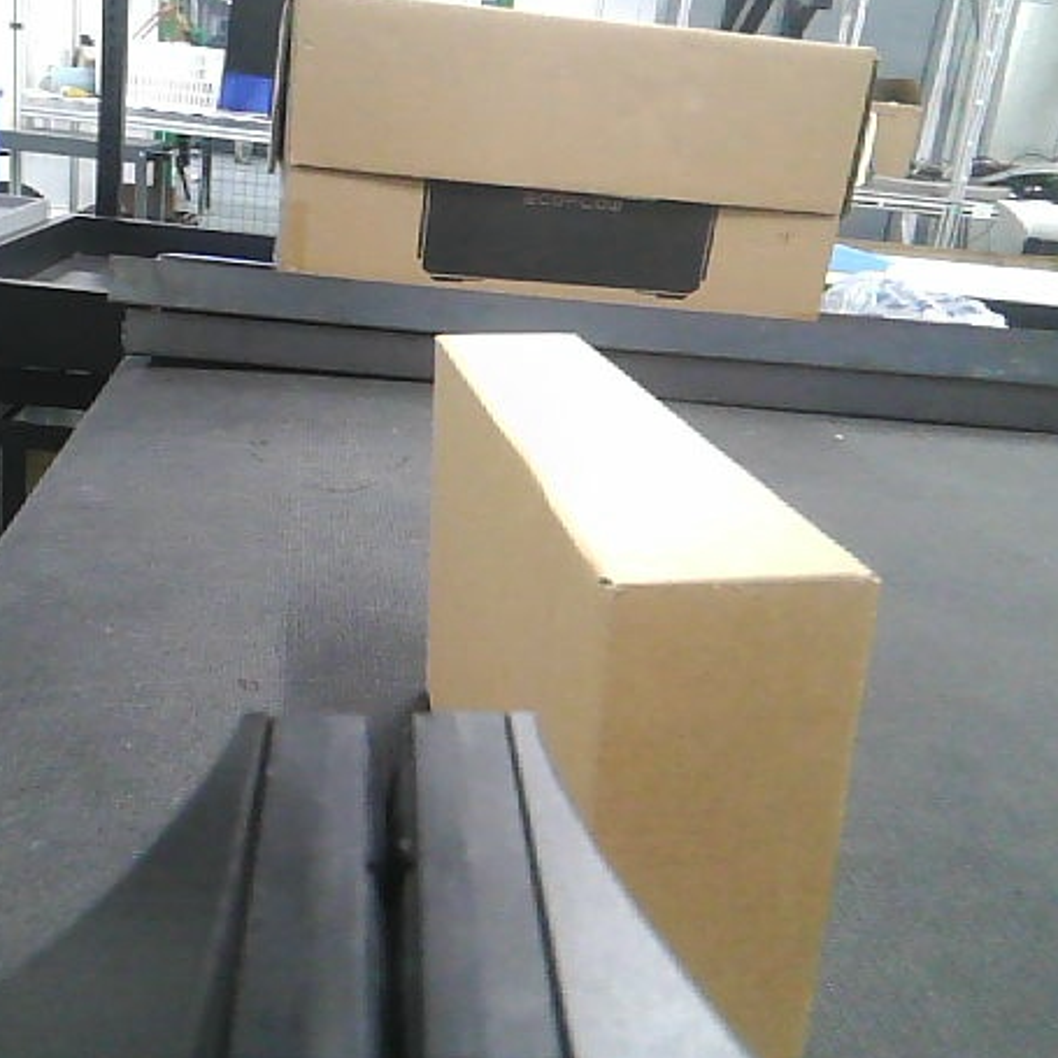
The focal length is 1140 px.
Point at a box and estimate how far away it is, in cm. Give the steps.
Position in the image: (494, 149)
Endpoints: (278, 127), (847, 188)
Size in the image = √((847 - 278)² + (188 - 127)²) = 572 px
Real size ≈ 46.8 cm
Distance = focal length · real size / size in the image = 1140 · 46.8 / 572 = 93.3 cm
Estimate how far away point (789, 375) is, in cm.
95.5
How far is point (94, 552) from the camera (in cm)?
57.7
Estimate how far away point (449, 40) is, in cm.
87.6
